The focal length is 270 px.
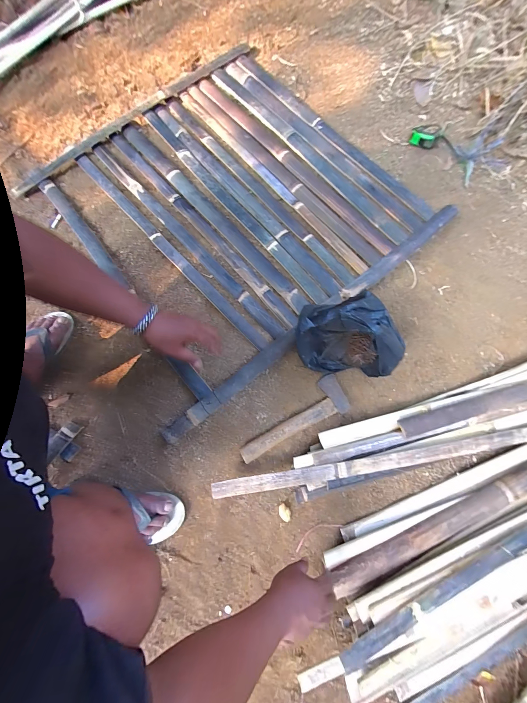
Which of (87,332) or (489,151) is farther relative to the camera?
(489,151)

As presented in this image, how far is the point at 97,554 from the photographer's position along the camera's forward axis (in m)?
0.244

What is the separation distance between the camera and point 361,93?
2.850ft

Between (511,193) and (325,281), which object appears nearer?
(325,281)

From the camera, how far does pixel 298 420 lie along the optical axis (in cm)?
61.3

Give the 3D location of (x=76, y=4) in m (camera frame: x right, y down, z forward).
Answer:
(-0.661, -1.224, 0.947)

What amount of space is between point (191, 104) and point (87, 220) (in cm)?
50.6

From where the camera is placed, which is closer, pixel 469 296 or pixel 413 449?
pixel 413 449

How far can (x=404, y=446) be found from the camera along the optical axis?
59.3 cm

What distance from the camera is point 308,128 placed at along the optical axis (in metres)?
0.820

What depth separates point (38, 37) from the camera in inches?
37.30

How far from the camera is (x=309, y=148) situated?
2.608ft

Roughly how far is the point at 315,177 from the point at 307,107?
0.269 m

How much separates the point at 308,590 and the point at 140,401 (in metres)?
0.499

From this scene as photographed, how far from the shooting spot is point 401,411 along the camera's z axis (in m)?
0.607

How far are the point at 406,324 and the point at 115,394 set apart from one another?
73.9cm

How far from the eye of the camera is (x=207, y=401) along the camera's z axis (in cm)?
59.6

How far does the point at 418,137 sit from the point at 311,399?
0.844 m

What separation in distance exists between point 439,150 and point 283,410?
90.1 cm

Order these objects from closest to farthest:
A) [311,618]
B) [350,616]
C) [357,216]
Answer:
[311,618]
[350,616]
[357,216]

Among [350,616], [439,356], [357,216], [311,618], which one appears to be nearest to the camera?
[311,618]

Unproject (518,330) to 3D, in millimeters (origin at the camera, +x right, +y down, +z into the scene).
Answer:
(663, -55, 697)

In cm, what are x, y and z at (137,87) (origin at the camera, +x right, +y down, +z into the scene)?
(-41.1, -86.5, 87.9)
